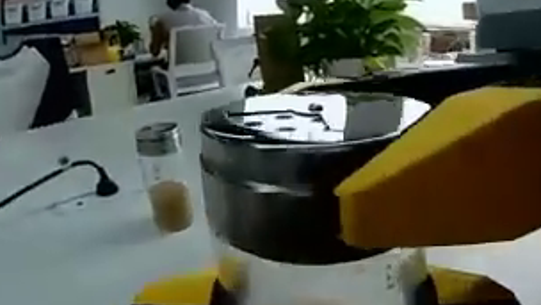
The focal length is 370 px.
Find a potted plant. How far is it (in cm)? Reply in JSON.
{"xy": [344, 31], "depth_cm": 89.9}
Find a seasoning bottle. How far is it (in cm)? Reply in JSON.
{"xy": [159, 141], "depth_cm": 38.9}
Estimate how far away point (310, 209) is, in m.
0.065
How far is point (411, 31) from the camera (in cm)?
96.0
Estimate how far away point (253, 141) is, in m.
0.067
